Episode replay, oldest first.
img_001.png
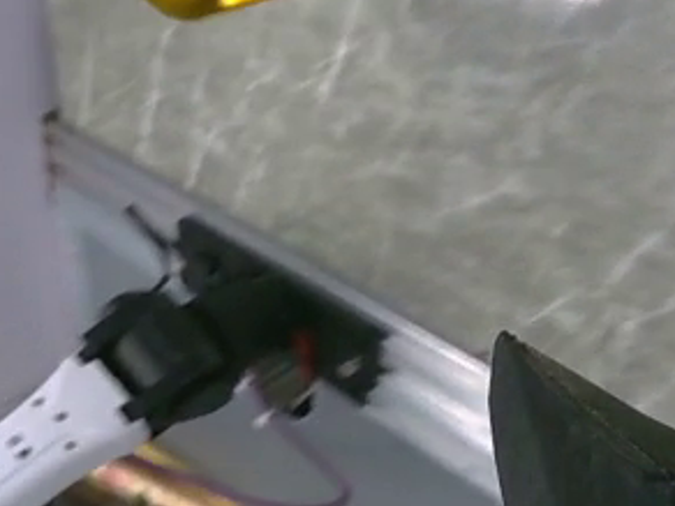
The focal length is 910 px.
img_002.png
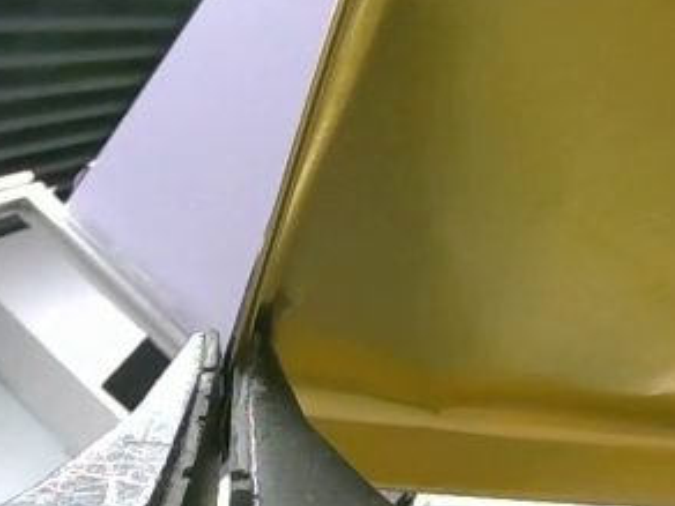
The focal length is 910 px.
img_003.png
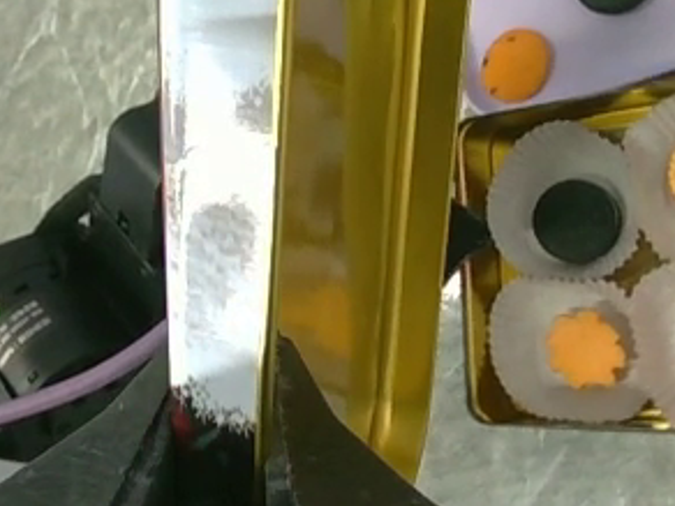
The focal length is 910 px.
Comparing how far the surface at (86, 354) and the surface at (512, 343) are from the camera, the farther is the surface at (512, 343).
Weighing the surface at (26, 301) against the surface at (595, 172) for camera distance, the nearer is the surface at (26, 301).
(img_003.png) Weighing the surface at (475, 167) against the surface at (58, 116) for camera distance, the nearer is the surface at (475, 167).
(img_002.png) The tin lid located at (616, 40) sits 14.4 cm from the camera.
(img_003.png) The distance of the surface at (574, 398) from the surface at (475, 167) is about 14.4 cm.
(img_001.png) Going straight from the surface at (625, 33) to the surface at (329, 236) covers 24.7 cm.
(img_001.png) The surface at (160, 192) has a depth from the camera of 71.7 cm.
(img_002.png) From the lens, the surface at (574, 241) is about 16.4 cm away.
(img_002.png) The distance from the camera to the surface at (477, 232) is 15.8 cm.
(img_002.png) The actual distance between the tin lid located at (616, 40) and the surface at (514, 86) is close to 1.7 cm.
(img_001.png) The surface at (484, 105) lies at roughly 47.6 cm from the camera.
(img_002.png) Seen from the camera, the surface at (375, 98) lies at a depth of 14.1 cm.
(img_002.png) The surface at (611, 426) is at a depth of 19.1 cm.
